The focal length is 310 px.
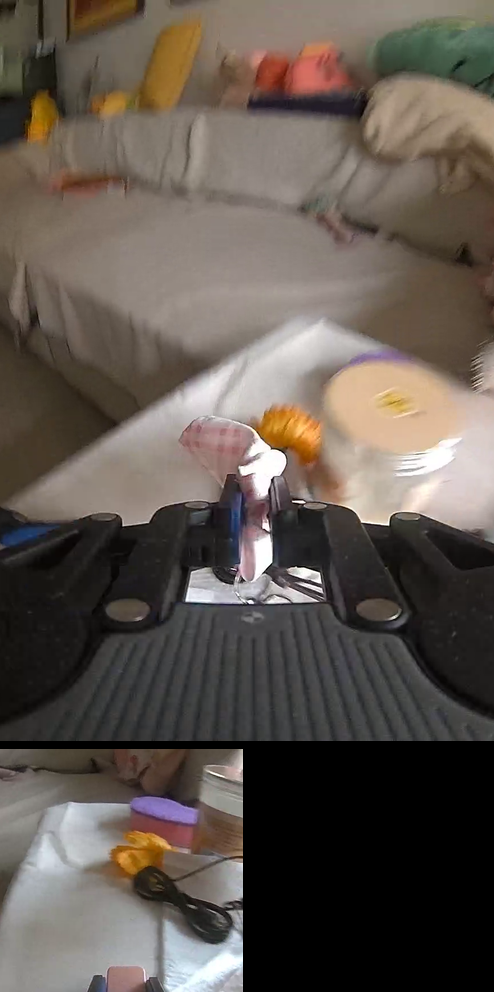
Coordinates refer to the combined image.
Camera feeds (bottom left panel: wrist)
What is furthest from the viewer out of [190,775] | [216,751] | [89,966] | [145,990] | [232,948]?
[190,775]

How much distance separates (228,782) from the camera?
0.741 feet

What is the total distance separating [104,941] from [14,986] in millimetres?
67

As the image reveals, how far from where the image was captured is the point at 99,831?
358mm

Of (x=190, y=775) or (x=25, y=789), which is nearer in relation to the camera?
(x=190, y=775)

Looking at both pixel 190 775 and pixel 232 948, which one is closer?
pixel 232 948

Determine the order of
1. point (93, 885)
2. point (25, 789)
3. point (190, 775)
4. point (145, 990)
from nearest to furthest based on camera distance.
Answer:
point (145, 990)
point (93, 885)
point (190, 775)
point (25, 789)

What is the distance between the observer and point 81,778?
0.840 m

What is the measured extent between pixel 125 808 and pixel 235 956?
0.283 m

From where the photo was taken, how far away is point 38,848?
31.1cm

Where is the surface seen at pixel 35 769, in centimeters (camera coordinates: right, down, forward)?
(-26.6, -32.0, 91.4)

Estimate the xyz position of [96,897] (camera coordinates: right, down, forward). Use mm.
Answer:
(-20, 21, 246)

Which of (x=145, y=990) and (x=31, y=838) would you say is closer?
(x=145, y=990)

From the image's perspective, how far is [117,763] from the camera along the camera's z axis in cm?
90.7

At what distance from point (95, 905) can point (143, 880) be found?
0.046 m

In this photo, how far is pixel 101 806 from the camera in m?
0.432

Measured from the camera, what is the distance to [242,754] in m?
0.401

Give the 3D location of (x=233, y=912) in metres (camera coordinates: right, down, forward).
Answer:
(0.091, 0.032, 0.241)

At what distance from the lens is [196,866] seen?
249mm

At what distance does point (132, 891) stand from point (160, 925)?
0.045 metres

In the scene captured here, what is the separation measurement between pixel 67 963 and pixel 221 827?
157mm

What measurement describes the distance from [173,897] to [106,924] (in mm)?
55

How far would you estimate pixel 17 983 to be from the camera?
6.48 inches
